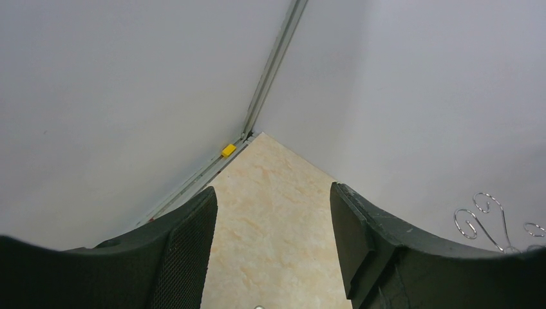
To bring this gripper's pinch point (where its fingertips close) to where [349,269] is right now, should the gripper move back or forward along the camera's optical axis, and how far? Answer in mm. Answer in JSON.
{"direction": "back", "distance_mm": 34}

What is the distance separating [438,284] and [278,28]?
2.344 ft

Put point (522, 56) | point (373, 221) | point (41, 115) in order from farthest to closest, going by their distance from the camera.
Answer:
1. point (522, 56)
2. point (41, 115)
3. point (373, 221)

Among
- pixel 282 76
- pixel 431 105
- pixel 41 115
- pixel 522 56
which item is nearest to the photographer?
pixel 41 115

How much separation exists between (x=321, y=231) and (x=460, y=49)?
0.54 meters

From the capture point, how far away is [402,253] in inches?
2.74

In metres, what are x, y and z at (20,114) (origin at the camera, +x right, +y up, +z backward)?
(-0.236, 0.037, -0.253)

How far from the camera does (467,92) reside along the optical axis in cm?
63.0

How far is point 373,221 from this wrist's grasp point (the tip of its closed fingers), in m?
0.06

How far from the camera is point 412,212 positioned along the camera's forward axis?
0.86m

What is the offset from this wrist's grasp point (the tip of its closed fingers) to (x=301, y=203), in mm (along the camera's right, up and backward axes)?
(68, -120, -640)

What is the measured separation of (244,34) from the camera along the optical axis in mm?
545

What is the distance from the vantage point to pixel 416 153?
2.479ft

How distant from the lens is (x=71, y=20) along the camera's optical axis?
24.2cm

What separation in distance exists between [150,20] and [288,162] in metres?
0.62

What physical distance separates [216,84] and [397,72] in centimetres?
43.0

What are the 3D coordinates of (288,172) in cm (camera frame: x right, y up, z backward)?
(3.4, -5.6, -85.3)

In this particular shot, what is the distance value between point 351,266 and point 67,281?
96 millimetres

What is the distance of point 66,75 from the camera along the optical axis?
26.9cm

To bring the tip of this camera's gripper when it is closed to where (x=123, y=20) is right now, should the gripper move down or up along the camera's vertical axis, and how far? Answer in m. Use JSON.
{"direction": "up", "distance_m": 0.160}

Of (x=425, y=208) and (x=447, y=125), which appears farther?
(x=425, y=208)

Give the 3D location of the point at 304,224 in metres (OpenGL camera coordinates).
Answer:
(0.073, -0.187, -0.740)

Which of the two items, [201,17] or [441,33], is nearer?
[201,17]

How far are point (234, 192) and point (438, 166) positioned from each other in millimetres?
553

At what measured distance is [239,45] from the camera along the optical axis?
0.56 meters

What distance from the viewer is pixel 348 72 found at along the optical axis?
2.355 ft

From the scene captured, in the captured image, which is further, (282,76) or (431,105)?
(282,76)
